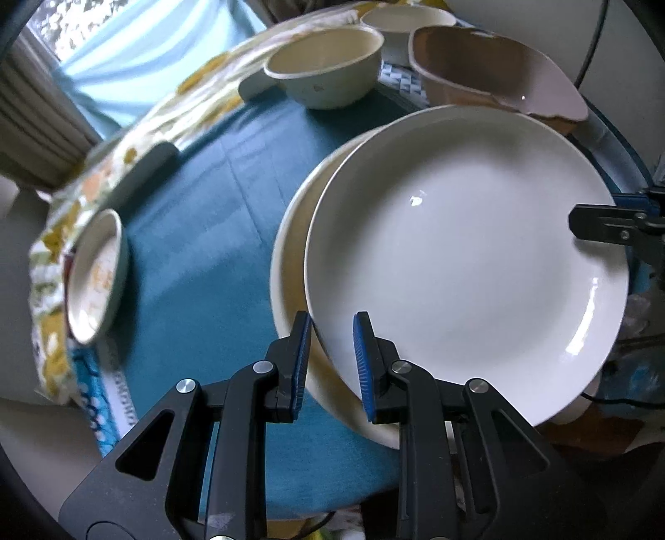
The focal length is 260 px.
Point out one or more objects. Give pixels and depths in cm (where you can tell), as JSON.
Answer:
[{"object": "cream plate", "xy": [290, 270], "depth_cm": 13.4}, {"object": "teal tablecloth", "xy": [199, 249], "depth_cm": 20.6}, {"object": "small flowered dish", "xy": [97, 273]}, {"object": "large white plate", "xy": [457, 249], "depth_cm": 12.5}, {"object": "taupe basin", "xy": [491, 74], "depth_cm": 17.8}]

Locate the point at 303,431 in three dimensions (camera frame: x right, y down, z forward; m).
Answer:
(-0.019, 0.115, 0.135)

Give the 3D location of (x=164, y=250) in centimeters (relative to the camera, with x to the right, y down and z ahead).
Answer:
(-17.2, -0.3, 22.0)

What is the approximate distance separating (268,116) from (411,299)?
9.51 inches

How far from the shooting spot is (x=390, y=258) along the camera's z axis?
0.134 meters

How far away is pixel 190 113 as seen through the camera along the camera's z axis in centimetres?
65.2

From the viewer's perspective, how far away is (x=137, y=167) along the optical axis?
0.248m

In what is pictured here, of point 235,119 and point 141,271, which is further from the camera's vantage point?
point 235,119

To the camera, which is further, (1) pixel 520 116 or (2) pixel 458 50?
(2) pixel 458 50

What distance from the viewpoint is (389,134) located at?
138 mm

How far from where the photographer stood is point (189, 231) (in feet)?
0.714

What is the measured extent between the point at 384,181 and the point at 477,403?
12.3 centimetres

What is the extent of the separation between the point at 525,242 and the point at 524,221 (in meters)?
0.013

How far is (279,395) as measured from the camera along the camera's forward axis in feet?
0.221

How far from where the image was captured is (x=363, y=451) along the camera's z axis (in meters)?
0.121

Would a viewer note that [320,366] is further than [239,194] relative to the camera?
No

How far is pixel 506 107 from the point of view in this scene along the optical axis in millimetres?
108

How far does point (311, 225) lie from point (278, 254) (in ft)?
0.084
